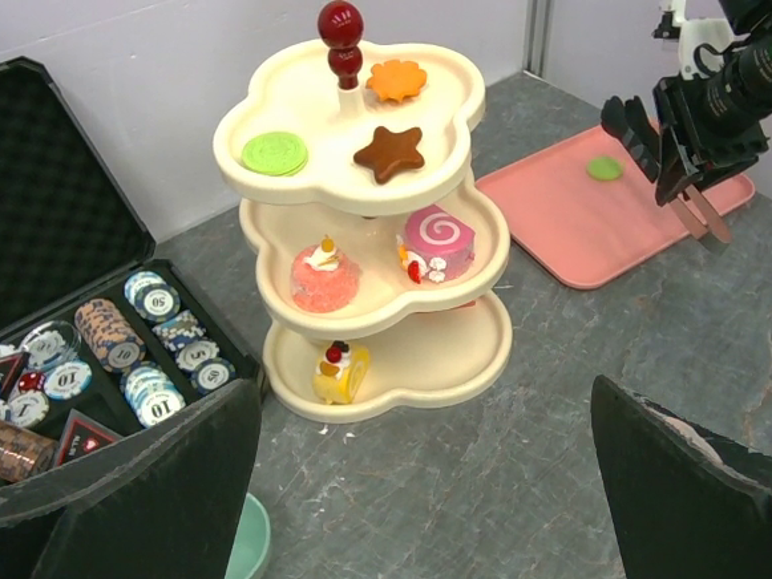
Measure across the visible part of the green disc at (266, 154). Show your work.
Physical size ≈ 4.4 cm
Endpoints: (242, 154), (307, 154)
Size in the image = 307 - 242 = 65 px
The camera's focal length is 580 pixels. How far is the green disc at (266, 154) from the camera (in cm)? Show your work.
Distance from the camera = focal length * physical size / size in the image = 580 * 4.4 / 65 = 39.3 cm
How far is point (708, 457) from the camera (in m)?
0.092
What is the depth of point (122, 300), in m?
0.570
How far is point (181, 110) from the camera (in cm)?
65.4
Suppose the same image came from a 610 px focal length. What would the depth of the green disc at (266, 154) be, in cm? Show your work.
Distance from the camera = focal length * physical size / size in the image = 610 * 4.4 / 65 = 41.3 cm
